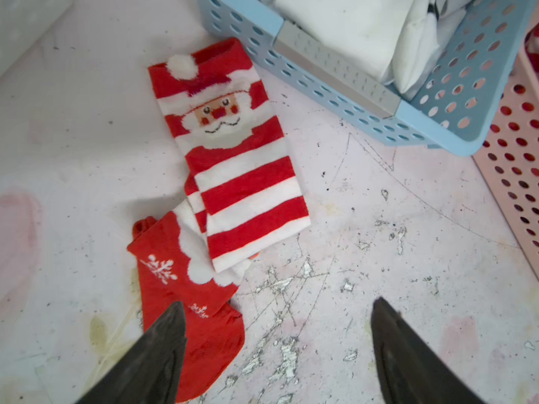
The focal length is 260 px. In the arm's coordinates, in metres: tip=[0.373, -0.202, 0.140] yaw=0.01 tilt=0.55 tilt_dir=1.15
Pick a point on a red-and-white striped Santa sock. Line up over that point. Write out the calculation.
Red-and-white striped Santa sock: pixel (234, 170)
Spot straight below the gripper: (246, 248)
Error right in the image: about -0.008 m
Error up in the image: about 0.053 m
Image right, in the arm's axes = (cos(yaw), sin(yaw)) = (cos(0.01), sin(0.01)) = (1.000, 0.010)
Image up, in the arm's axes = (-sin(yaw), cos(yaw)) = (-0.010, 1.000)
Move = error right * image right + error up * image up = -0.008 * (1.000, 0.010) + 0.053 * (-0.010, 1.000) = (-0.009, 0.053) m
New position = tip + move = (0.373, -0.202) + (-0.009, 0.053) = (0.364, -0.149) m
Length of the move = sqrt((-0.009)^2 + 0.053^2) = 0.054 m
Lined up before moving (within 0.02 m)? 0.054 >= 0.02, so no
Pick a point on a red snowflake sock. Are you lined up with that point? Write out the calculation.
Red snowflake sock: pixel (179, 276)
Spot straight below the gripper: (246, 248)
Error right in the image: about -0.046 m
Error up in the image: about -0.016 m
Image right, in the arm's axes = (cos(yaw), sin(yaw)) = (cos(0.01), sin(0.01)) = (1.000, 0.010)
Image up, in the arm's axes = (-sin(yaw), cos(yaw)) = (-0.010, 1.000)
Move = error right * image right + error up * image up = -0.046 * (1.000, 0.010) + (-0.016) * (-0.010, 1.000) = (-0.046, -0.016) m
New position = tip + move = (0.373, -0.202) + (-0.046, -0.016) = (0.327, -0.218) m
Length of the move = sqrt((-0.046)^2 + (-0.016)^2) = 0.049 m
Lined up (within 0.02 m)? 0.049 >= 0.02, so no
